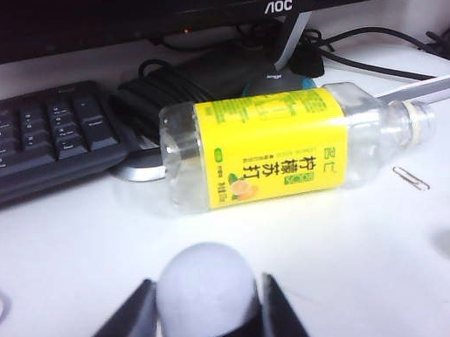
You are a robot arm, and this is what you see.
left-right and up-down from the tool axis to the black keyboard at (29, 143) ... Left 13.7 cm; down 5.6 cm.
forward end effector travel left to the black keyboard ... 15.9 cm.
